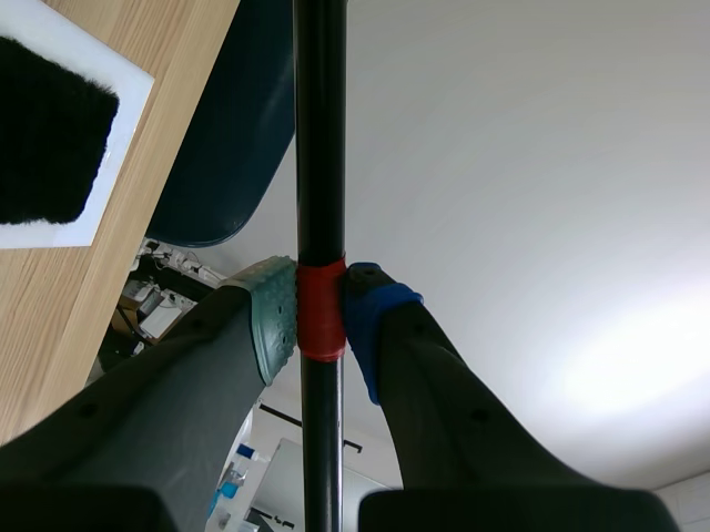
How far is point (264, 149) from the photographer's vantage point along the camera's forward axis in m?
0.54

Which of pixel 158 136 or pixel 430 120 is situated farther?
pixel 430 120

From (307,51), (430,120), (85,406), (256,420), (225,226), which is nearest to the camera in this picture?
(85,406)

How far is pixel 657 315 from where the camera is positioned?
1295 millimetres

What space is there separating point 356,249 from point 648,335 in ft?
3.18

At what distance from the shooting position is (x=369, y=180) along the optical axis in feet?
4.27

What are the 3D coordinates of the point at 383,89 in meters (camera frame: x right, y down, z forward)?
(0.055, -0.450, 1.115)

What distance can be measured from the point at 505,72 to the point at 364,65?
34.4 centimetres

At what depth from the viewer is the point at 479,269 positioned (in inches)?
54.37

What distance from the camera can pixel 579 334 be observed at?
142.5cm

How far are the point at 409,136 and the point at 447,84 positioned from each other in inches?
6.76

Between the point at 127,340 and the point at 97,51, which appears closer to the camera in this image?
the point at 97,51

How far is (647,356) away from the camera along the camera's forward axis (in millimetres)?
1403

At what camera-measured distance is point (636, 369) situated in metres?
1.46

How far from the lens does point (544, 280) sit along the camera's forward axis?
1.33 meters

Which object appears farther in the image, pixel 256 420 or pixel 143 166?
pixel 256 420

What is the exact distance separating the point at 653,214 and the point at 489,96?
0.53m

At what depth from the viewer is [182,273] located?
1.79 m

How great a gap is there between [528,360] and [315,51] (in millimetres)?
1648

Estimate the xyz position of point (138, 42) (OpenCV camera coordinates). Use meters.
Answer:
(-0.177, -0.175, 0.338)

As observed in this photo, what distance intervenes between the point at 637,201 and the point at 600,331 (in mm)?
491

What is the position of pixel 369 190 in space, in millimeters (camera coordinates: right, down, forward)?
(25, -224, 1323)

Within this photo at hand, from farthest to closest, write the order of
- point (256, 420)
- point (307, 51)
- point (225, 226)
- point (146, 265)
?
1. point (256, 420)
2. point (146, 265)
3. point (225, 226)
4. point (307, 51)
